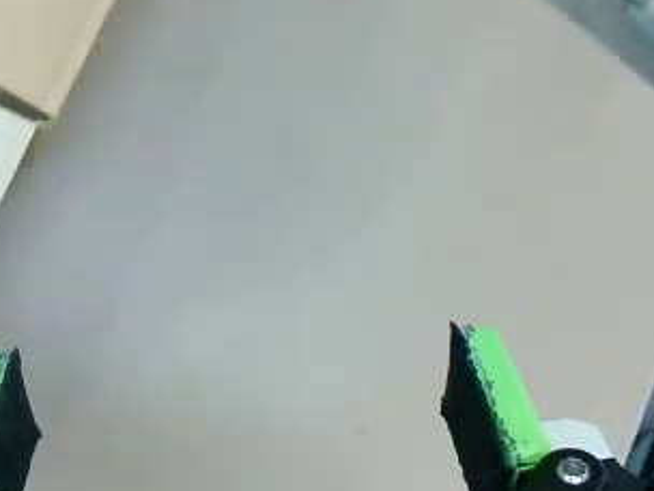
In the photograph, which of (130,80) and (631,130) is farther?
(631,130)

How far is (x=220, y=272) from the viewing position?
0.440m

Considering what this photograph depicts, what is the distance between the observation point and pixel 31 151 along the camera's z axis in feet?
1.308

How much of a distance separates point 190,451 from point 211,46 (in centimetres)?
23.3

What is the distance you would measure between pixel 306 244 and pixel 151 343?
0.107 m

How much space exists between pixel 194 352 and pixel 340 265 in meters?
0.101

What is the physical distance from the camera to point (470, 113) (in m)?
0.512

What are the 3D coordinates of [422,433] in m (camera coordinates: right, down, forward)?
(0.062, 0.118, 0.486)

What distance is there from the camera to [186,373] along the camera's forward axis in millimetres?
429

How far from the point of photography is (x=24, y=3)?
29.1 cm

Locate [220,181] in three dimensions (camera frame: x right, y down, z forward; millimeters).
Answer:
(-60, -36, 442)

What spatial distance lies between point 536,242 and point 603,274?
2.65 inches

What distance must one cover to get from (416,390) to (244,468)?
0.118m

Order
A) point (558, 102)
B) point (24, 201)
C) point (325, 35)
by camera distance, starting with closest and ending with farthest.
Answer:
1. point (24, 201)
2. point (325, 35)
3. point (558, 102)

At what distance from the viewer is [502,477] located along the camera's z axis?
0.116 meters

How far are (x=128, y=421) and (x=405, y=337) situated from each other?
175 millimetres

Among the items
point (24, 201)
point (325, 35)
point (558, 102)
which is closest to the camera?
point (24, 201)

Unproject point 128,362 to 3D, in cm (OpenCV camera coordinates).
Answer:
(-10.7, 6.5, 41.6)

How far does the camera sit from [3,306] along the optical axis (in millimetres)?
391

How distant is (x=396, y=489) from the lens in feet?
1.567

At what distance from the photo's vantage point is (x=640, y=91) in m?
0.579

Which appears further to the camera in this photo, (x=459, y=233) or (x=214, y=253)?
(x=459, y=233)

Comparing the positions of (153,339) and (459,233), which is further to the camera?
(459,233)
